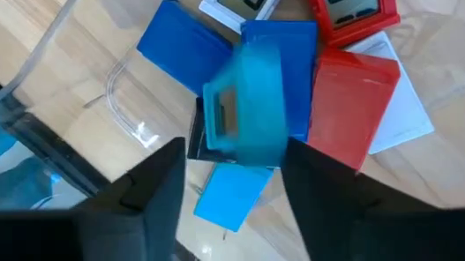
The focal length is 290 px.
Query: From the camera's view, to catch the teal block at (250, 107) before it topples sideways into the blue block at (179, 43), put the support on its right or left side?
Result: left
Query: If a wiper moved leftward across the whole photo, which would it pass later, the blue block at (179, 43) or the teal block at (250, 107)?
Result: the blue block
